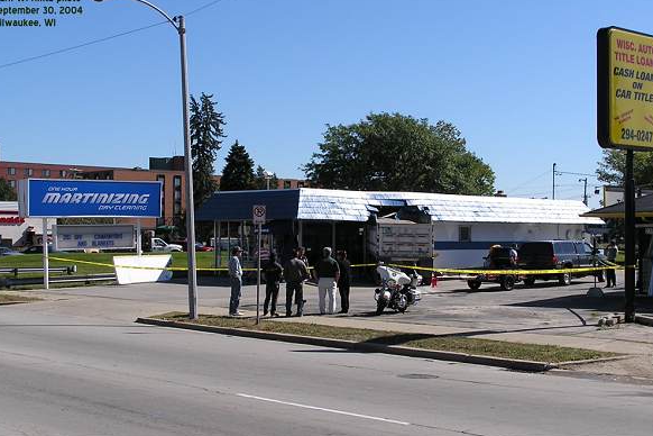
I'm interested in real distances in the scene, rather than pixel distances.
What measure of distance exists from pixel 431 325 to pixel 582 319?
4.06 meters

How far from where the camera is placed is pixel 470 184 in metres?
79.4

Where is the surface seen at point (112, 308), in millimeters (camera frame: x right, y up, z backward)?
(-6841, -2891, -24750)

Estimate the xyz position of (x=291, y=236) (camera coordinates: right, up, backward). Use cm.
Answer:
(-164, -86, -3581)

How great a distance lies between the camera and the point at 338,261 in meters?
22.8

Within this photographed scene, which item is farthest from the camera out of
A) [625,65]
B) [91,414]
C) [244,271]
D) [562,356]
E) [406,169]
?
[406,169]

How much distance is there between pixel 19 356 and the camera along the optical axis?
13.6 meters

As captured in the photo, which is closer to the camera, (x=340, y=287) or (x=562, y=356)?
(x=562, y=356)

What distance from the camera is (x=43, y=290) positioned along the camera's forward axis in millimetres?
31971

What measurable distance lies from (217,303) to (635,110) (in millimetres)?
14389

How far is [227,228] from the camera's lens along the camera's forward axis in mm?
40361

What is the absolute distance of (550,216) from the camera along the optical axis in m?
45.9

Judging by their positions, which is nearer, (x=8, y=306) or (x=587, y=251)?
(x=8, y=306)

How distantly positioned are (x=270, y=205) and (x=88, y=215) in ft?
27.1

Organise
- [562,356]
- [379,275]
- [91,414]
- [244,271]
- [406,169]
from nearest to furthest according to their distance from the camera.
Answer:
[91,414] < [562,356] < [379,275] < [244,271] < [406,169]

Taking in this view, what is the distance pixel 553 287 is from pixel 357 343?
18894 millimetres

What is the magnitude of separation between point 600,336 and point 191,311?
10.4 metres

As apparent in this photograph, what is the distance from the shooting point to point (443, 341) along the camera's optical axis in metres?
16.0

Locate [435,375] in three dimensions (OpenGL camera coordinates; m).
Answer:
(1.78, -2.56, -12.58)

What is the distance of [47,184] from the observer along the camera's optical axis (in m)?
33.8

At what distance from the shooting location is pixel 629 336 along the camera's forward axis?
1677 centimetres

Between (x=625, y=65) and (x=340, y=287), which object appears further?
(x=340, y=287)

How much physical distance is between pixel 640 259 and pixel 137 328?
16.9m
